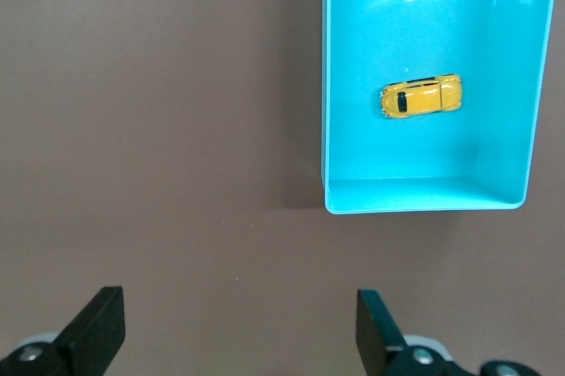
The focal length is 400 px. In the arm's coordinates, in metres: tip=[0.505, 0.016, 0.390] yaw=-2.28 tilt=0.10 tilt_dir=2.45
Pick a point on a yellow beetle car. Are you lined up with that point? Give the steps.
Yellow beetle car: at (428, 95)
Going straight down, the gripper lands at: (258, 138)
Offset right in the image ≈ 0.216 m
Offset up in the image ≈ 0.059 m
Image right, in the arm's axes = (cos(yaw), sin(yaw)) = (cos(-2.28), sin(-2.28)) = (-0.651, -0.759)
Image up, in the arm's axes = (-sin(yaw), cos(yaw)) = (0.759, -0.651)
Move = offset right × image right + offset up × image up = 0.216 × (-0.651, -0.759) + 0.059 × (0.759, -0.651) = (-0.096, -0.202) m
New position = tip + move = (0.505, 0.016) + (-0.096, -0.202) = (0.409, -0.186) m
Distance to move = √((-0.096)² + (-0.202)²) = 0.224 m
Lined up (within 0.02 m)? 0.224 ≥ 0.02, so no
